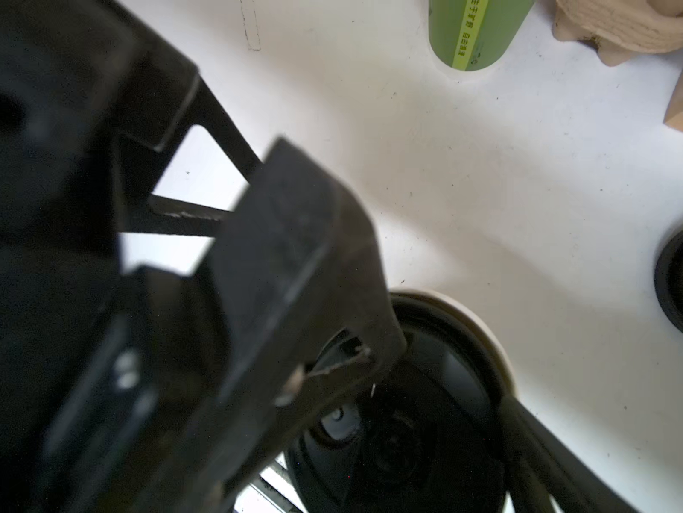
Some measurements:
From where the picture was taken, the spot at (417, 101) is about 0.234 m away.
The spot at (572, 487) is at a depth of 0.057 m.
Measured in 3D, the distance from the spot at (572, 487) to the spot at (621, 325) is 0.206 m.
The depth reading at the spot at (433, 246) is 0.222 m.
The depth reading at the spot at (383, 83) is 0.241 m.
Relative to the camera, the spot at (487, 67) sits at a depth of 0.211 m.
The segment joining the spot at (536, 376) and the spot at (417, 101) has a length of 0.223 m.
